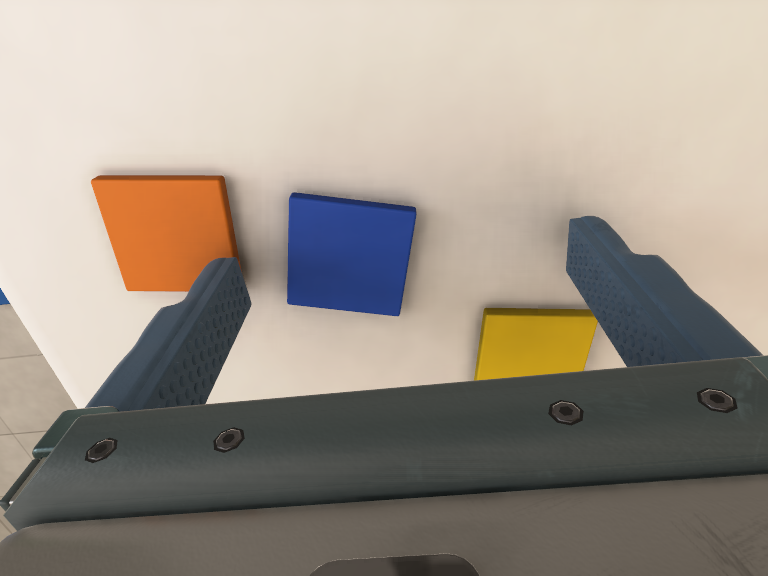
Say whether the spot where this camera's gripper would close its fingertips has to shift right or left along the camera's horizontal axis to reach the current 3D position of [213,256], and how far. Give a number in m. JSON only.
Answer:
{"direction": "left", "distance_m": 0.068}

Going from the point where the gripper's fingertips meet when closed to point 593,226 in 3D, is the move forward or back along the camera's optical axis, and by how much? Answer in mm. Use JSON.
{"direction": "back", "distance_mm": 19}

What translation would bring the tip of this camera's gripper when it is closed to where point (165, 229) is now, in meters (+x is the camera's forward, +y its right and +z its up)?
(0.005, -0.083, 0.012)

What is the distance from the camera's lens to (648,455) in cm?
6.1

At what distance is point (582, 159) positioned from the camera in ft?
0.521

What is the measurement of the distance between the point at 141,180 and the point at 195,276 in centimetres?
3.8

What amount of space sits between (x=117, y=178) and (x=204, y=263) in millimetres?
39

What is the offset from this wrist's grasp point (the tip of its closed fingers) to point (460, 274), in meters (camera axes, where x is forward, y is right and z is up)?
(0.019, 0.023, -0.003)

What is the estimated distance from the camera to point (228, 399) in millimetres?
218

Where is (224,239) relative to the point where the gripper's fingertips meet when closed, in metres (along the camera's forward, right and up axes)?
(0.006, -0.063, 0.009)

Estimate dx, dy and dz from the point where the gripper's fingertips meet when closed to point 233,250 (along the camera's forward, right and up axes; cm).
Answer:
(0.9, -6.1, 0.5)

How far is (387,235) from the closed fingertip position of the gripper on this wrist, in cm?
1.2

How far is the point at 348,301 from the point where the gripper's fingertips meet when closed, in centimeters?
3.0

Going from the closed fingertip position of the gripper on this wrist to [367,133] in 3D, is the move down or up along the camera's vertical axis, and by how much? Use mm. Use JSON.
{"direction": "up", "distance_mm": 42}

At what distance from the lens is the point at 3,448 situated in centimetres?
158.4

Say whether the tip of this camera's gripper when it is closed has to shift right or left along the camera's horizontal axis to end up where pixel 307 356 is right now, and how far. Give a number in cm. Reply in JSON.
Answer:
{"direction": "left", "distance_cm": 3.9}

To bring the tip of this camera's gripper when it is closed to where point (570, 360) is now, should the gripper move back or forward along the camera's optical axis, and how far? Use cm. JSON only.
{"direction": "forward", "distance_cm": 3.1}

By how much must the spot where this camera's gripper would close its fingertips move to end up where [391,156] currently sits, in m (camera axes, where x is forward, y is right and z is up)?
(-0.004, -0.003, 0.036)

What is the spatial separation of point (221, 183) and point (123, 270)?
54 mm

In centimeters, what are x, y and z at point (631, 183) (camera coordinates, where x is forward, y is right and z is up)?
(16.3, 8.4, 3.6)
